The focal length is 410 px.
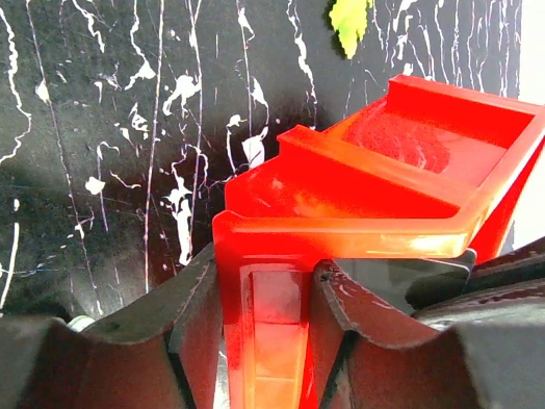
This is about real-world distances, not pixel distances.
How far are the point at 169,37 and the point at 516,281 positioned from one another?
0.535ft

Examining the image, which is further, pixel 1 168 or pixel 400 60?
pixel 400 60

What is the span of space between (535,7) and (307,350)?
0.532 metres

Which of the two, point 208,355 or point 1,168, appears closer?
point 208,355

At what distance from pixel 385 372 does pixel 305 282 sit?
7.2 centimetres

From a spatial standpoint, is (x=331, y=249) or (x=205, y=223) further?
(x=205, y=223)

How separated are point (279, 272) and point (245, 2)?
135 mm

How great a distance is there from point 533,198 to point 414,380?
60.4 centimetres

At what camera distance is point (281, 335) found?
0.459 ft

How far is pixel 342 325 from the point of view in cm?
7.7

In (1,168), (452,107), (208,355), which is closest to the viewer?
(208,355)

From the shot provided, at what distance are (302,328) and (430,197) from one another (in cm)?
6.0

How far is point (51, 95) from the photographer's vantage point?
0.448ft

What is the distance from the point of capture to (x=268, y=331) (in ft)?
0.454

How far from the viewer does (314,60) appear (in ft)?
0.741

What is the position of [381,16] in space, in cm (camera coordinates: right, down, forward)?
(7.2, -12.4, 26.5)

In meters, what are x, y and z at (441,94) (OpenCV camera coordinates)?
(0.078, -0.051, 0.187)

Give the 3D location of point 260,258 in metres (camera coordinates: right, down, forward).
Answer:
(-0.003, 0.015, 0.114)

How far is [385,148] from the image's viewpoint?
159mm

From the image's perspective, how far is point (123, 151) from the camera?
15.6cm

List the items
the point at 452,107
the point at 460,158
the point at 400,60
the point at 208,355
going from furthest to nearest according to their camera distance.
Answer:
the point at 400,60
the point at 452,107
the point at 460,158
the point at 208,355

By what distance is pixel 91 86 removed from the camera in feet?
0.476

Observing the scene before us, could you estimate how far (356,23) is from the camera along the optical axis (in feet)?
0.801
